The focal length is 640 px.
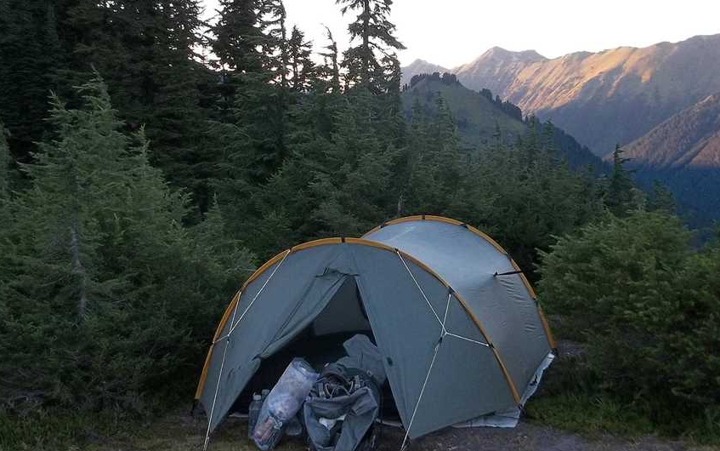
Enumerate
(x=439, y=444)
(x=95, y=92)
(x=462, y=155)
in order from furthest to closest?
(x=95, y=92)
(x=462, y=155)
(x=439, y=444)

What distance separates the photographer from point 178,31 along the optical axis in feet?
85.5

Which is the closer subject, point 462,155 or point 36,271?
point 36,271

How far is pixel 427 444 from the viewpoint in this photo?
272 inches

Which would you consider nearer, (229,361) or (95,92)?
(229,361)

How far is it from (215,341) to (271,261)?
119 cm

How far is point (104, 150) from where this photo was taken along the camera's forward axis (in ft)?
41.8

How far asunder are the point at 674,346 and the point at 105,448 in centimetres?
615

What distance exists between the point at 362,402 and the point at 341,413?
248 millimetres

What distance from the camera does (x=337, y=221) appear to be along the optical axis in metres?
13.8

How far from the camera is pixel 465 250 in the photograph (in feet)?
30.5

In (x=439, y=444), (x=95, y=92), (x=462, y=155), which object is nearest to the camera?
(x=439, y=444)

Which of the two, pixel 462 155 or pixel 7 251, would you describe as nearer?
pixel 7 251

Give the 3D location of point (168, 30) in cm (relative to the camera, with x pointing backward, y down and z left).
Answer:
(-2589, -800, 783)

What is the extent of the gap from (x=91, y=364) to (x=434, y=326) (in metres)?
3.91

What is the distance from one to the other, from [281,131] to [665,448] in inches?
571

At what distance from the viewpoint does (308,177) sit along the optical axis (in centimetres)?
1583

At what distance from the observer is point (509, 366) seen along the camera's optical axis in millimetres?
7657

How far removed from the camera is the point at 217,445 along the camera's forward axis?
273 inches

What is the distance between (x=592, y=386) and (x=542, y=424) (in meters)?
0.97

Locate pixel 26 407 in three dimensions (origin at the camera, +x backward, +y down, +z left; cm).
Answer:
(-722, 199, 367)

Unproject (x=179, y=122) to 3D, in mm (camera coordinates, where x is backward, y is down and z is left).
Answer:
(-24364, -3966, 6891)

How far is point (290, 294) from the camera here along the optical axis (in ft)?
25.0
